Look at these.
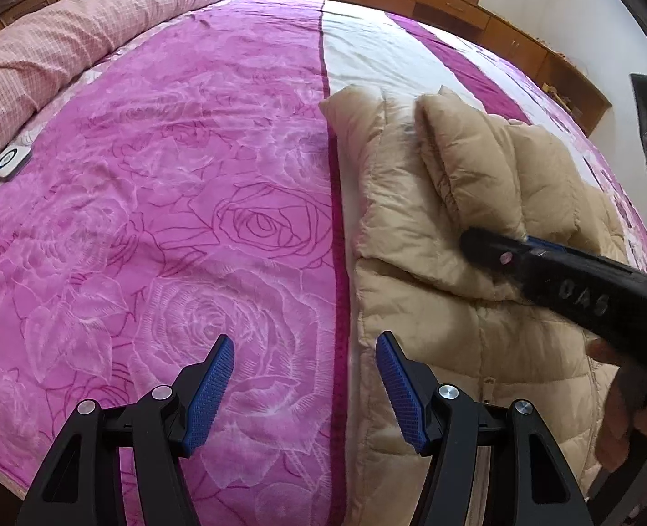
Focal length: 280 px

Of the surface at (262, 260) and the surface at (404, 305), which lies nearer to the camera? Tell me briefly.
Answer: The closer one is the surface at (404, 305).
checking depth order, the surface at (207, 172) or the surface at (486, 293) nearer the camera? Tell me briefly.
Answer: Closer: the surface at (486, 293)
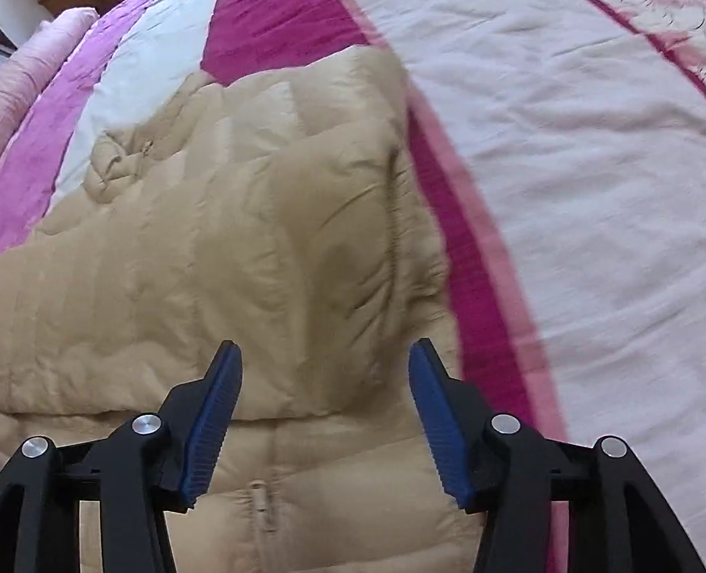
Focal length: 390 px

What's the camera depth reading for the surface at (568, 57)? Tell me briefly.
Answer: About 20.9 cm from the camera.
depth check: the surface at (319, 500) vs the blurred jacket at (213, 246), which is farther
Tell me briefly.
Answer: That's the blurred jacket at (213, 246).
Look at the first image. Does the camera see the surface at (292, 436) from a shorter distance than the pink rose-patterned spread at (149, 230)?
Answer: yes
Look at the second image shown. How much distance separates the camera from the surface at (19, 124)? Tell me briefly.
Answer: Estimated at 73.3 cm.
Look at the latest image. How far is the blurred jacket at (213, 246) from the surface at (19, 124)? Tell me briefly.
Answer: roughly 113.7 cm
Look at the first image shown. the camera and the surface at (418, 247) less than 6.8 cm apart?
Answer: no
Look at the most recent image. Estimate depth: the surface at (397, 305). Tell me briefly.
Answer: Somewhere near 16.2 cm.
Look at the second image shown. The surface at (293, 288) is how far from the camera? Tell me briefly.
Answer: About 16.2 cm.
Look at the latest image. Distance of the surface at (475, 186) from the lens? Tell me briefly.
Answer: Around 20.1 cm.
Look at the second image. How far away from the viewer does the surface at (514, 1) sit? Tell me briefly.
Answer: The depth is 24.9 cm.
